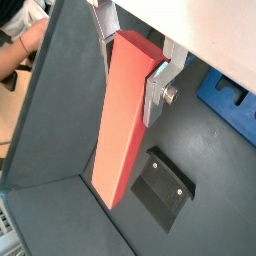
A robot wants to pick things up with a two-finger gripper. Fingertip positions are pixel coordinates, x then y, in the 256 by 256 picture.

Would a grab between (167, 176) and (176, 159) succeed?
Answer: Yes

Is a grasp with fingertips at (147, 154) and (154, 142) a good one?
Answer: No

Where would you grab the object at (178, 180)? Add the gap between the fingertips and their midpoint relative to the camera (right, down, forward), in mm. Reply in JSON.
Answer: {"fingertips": [[168, 174], [176, 162]], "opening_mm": 29, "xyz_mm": [112, 72, 369]}

